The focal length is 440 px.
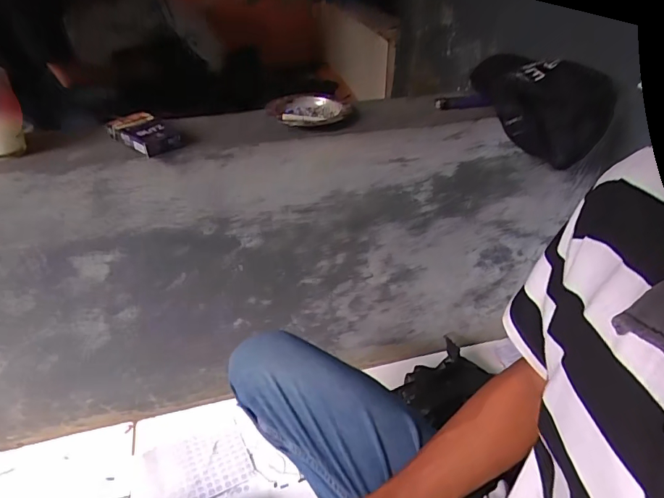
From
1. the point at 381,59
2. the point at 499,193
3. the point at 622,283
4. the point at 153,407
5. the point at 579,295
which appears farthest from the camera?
the point at 381,59

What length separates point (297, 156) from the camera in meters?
0.591

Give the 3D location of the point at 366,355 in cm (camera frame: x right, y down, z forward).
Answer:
(6.8, 21.1, 87.3)

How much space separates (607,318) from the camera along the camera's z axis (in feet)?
0.790

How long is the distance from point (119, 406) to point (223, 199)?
463mm

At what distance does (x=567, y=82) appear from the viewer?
23.68 inches

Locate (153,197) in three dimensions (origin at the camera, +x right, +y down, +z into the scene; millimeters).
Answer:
(-232, -67, 570)

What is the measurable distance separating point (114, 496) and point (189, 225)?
0.480m

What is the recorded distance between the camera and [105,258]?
60.7 cm

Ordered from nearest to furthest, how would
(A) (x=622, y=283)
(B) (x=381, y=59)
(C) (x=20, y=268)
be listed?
(A) (x=622, y=283)
(C) (x=20, y=268)
(B) (x=381, y=59)

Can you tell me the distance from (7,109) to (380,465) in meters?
0.589

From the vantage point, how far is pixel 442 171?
0.667 m

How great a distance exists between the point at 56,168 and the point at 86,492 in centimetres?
54.3

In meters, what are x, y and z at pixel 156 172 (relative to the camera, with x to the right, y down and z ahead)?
(-0.222, -0.096, 0.552)

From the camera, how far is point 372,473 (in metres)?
0.478

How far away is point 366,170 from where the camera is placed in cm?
62.5

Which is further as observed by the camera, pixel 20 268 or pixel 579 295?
pixel 20 268

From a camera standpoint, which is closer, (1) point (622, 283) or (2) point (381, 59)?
(1) point (622, 283)

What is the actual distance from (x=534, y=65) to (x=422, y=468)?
1.891ft

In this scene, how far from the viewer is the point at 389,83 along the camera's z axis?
1370mm

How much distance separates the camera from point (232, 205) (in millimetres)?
615

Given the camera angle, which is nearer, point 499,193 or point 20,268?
point 20,268

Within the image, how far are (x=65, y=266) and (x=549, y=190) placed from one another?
2.483 ft
